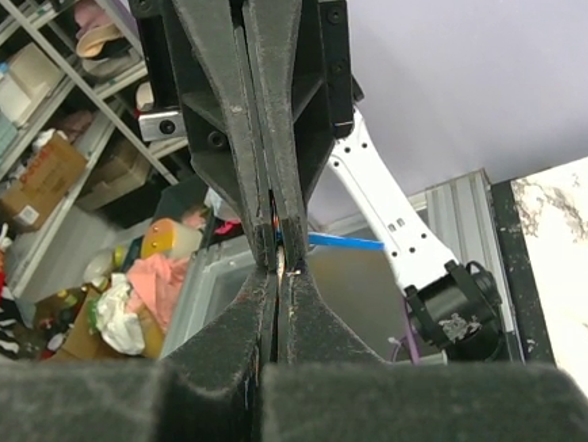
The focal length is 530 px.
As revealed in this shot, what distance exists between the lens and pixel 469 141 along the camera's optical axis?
766 mm

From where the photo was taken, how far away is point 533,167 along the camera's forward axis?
2.574 ft

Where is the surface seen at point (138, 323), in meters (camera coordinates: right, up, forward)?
(-0.579, -0.381, 2.020)

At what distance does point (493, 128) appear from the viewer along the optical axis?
0.742 meters

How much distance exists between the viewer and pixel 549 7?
608mm

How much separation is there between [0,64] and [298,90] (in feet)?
8.357

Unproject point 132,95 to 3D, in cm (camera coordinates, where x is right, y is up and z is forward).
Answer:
(-77.8, 60.4, 255.1)

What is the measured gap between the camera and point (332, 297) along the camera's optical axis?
2.643 ft

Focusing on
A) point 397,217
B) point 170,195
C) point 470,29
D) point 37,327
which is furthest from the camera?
point 170,195

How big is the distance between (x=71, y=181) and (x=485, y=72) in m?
2.082

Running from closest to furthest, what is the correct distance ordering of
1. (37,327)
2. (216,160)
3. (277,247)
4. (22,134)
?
(277,247)
(216,160)
(37,327)
(22,134)

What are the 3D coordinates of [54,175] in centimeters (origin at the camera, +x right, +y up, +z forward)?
(-102.4, 19.6, 228.8)

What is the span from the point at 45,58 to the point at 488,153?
7.675 ft

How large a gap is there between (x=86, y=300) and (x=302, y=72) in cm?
217.1

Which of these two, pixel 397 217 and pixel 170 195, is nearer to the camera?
pixel 397 217

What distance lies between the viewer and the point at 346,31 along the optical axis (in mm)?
184

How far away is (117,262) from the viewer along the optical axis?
2.581m

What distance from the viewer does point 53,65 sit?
2.508 metres

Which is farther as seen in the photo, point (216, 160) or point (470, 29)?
point (470, 29)

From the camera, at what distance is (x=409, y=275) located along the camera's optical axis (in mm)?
532

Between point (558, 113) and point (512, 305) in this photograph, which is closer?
point (512, 305)

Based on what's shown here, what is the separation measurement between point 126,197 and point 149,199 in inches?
4.96
